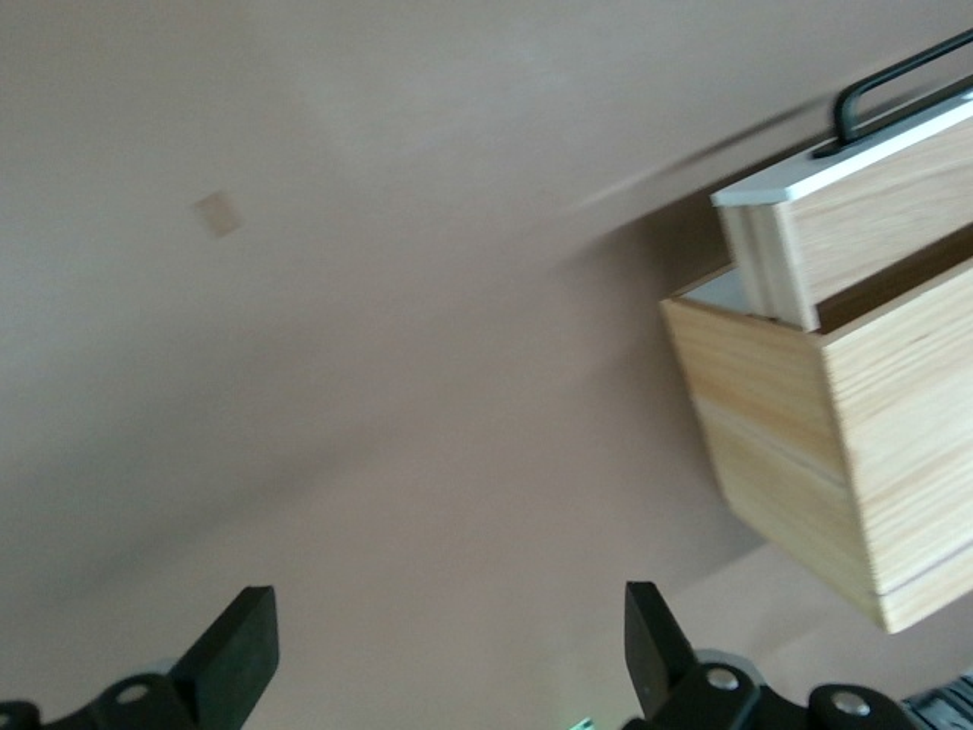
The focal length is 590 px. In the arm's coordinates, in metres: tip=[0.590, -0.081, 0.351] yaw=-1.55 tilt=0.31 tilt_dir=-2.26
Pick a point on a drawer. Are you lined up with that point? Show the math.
Drawer: at (850, 199)
Where the gripper would land: (379, 330)
Error right in the image ≈ 0.314 m
Error up in the image ≈ 0.099 m
Image right, in the arm's axes = (cos(yaw), sin(yaw)) = (cos(-1.55), sin(-1.55)) = (0.021, -1.000)
Image up, in the arm's axes = (-sin(yaw), cos(yaw)) = (1.000, 0.021)
Move = error right × image right + error up × image up = 0.314 × (0.021, -1.000) + 0.099 × (1.000, 0.021) = (0.106, -0.312) m
New position = tip + move = (0.590, -0.081) + (0.106, -0.312) = (0.696, -0.393) m
Length of the move = √(0.106² + (-0.312)²) = 0.330 m
Lined up (within 0.02 m)? 0.330 ≥ 0.02, so no
